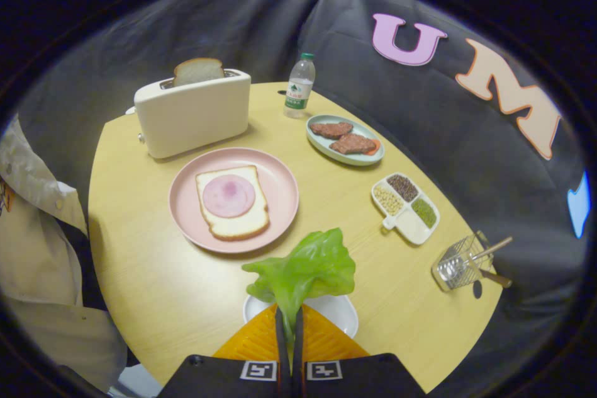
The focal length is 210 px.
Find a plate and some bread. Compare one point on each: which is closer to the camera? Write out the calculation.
Plate: at (278, 181), depth ≈ 34.0 cm
Bread: at (236, 228), depth ≈ 27.3 cm
Comparison: 27.3 < 34.0
Answer: bread
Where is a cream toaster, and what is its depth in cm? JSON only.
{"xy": [191, 114], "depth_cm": 27.5}
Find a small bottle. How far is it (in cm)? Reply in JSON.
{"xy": [303, 72], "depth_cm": 35.3}
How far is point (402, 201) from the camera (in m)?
0.373
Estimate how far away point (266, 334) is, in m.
0.099
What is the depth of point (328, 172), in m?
0.400
